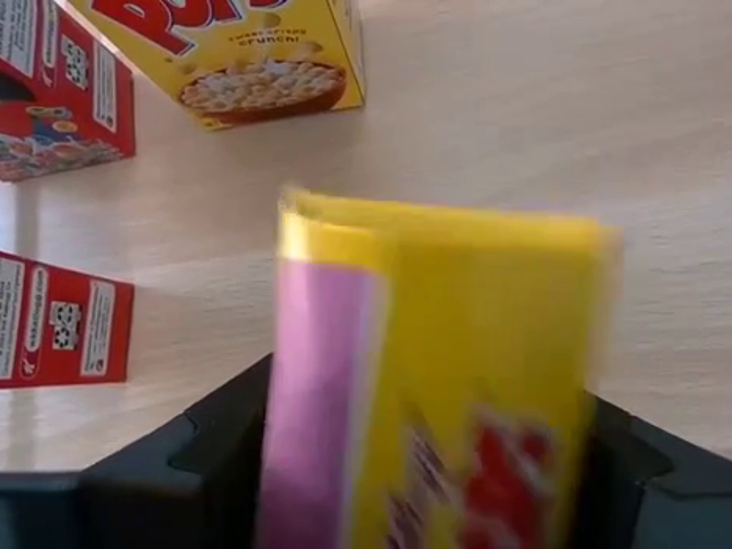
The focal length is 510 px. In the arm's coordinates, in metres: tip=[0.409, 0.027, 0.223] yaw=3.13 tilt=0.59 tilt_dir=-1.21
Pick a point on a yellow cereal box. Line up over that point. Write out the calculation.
Yellow cereal box: at (450, 391)
Going straight down, the gripper lands at: (398, 376)
Error right in the image: about 0.013 m
Error up in the image: about -0.003 m
Image right, in the arm's axes = (cos(yaw), sin(yaw)) = (cos(3.13), sin(3.13)) = (-1.000, 0.012)
Image up, in the arm's axes = (-sin(yaw), cos(yaw)) = (-0.012, -1.000)
Move = error right * image right + error up * image up = 0.013 * (-1.000, 0.012) + (-0.003) * (-0.012, -1.000) = (-0.013, 0.003) m
Target = tip + move = (0.409, 0.027) + (-0.013, 0.003) = (0.396, 0.030) m
Distance to move = sqrt((-0.013)^2 + 0.003^2) = 0.013 m
Already lined up (within 0.02 m)? 0.013 < 0.02, so yes
